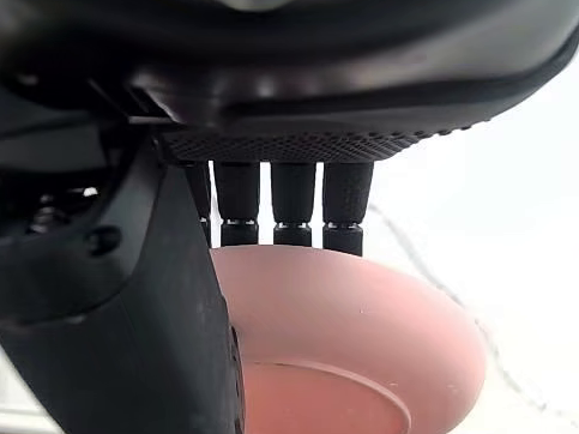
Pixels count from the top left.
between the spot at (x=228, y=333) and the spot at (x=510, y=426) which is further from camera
spot at (x=510, y=426)
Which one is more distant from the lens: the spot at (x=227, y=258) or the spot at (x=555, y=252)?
spot at (x=555, y=252)
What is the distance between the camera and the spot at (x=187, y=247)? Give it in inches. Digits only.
2.6
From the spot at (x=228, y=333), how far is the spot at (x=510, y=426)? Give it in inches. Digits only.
17.4
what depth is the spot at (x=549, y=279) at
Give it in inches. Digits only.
16.6
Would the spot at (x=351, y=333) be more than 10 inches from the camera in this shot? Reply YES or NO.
NO.
